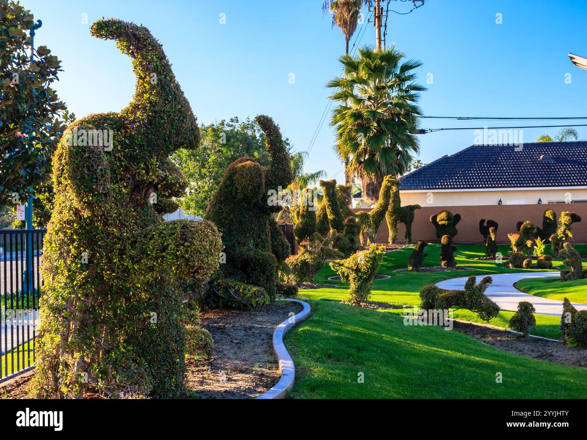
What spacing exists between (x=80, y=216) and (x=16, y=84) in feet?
8.82

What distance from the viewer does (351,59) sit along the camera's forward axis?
77.7 ft

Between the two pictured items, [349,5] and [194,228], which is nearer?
[194,228]

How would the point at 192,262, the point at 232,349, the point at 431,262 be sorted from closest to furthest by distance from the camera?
the point at 192,262, the point at 232,349, the point at 431,262

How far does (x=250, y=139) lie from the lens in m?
24.6

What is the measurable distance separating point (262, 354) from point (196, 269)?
282 centimetres

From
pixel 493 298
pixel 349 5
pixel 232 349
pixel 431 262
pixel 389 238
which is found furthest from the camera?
pixel 349 5

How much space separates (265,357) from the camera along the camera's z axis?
20.1 ft

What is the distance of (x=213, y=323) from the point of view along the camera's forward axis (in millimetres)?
7836

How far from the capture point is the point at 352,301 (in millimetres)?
11551

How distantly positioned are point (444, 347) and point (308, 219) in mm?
10628

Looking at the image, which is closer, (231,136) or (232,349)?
(232,349)

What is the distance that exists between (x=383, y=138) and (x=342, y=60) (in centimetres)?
503

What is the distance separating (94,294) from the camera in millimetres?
4132

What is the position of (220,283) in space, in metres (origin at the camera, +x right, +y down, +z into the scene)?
(-1.36, 1.18, 8.36)

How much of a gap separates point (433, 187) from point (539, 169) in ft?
25.3

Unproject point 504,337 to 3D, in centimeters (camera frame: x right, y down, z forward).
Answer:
(430, 239, 918)

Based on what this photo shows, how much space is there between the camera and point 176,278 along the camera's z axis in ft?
14.6

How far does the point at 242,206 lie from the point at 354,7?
2649 centimetres

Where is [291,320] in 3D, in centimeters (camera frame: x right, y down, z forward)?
(-4, 177, 798)

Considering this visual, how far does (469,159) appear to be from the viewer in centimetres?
3391

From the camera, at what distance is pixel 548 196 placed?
102 ft

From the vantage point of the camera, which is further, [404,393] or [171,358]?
[404,393]
